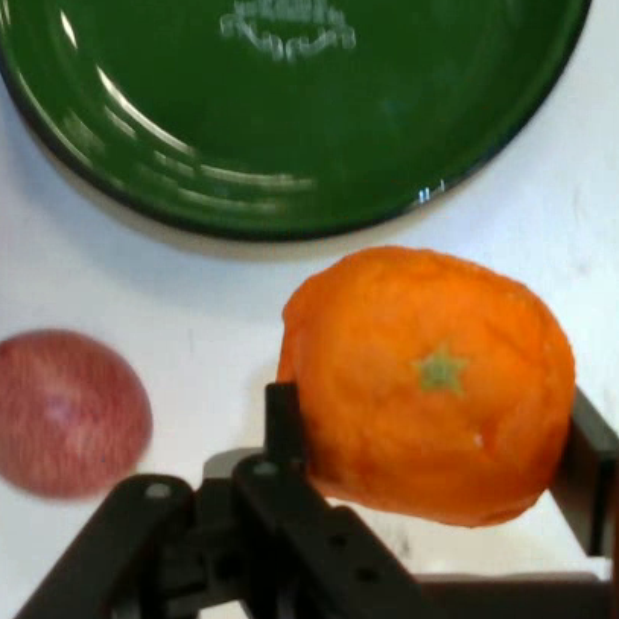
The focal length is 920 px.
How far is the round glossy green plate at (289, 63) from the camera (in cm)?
33.5
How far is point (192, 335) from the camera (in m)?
0.35
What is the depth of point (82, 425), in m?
0.30
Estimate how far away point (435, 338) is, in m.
0.16
